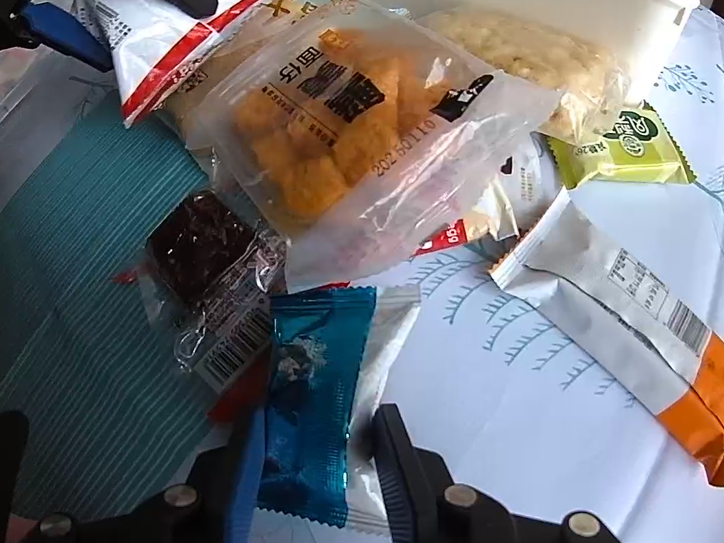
If you had to point to where the barcode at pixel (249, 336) is, would you point left or right of centre?
=> left
Sorting the barcode and the green packet at pixel (636, 149) by pixel row counted from the top, largest first, which ends up first in the list: the barcode or the green packet at pixel (636, 149)?
=> the barcode
Scanning the photo from right to left, which object comes up first: the green packet at pixel (636, 149) or the barcode?
=> the green packet
Suppose the blue packet at pixel (322, 326) gets packed so it sits right over the green packet at pixel (636, 149). In the photo, does the blue packet at pixel (322, 326) move left or right?
=> right
After turning the picture upside down, would the barcode end up nearer the top edge than the green packet at pixel (636, 149)?
=> yes
